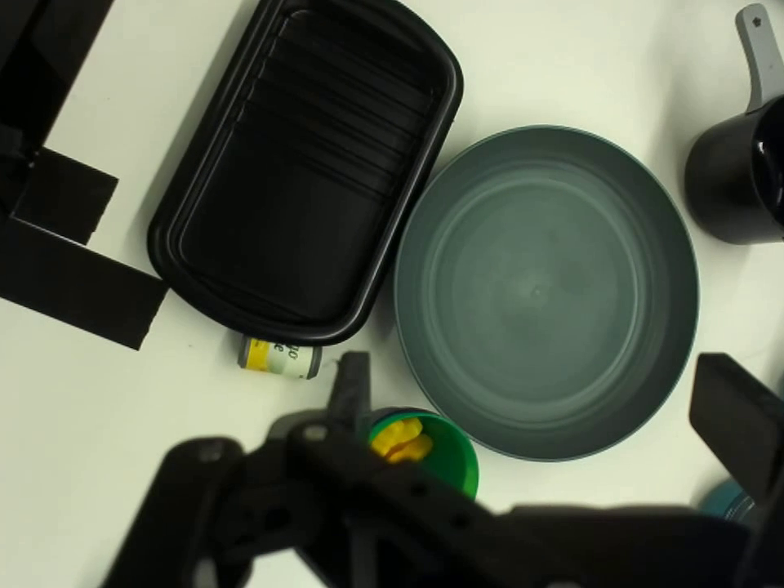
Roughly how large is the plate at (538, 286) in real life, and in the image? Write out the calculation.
Real span ≈ 25.6 cm
Edges: (545, 125), (545, 461)
Span in the image = 461 - 125 = 336 px
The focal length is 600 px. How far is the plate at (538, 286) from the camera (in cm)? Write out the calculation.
Distance = focal length × real span / span in the image = 600 × 25.6 / 336 = 45.7 cm
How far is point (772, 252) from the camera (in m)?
0.55
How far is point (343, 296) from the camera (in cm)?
43.3
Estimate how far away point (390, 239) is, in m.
0.42
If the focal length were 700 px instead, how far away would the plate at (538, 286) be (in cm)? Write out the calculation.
Distance = focal length × real span / span in the image = 700 × 25.6 / 336 = 53.3 cm
